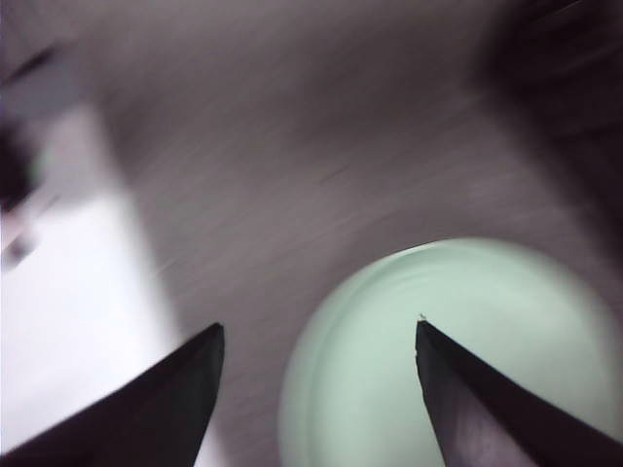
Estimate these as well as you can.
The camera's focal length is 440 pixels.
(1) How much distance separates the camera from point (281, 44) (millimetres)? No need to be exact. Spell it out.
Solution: three hundred seventy-five millimetres
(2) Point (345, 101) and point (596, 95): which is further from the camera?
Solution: point (345, 101)
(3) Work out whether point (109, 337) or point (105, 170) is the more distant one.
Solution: point (105, 170)
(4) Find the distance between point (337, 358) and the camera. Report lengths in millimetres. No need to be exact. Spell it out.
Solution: two hundred eighty-four millimetres
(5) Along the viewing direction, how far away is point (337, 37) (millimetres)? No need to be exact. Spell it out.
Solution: three hundred seventy-four millimetres
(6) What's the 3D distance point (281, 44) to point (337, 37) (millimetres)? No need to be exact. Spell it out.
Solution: forty-seven millimetres
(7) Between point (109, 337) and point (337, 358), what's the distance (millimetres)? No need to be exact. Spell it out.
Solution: one hundred fifty-five millimetres
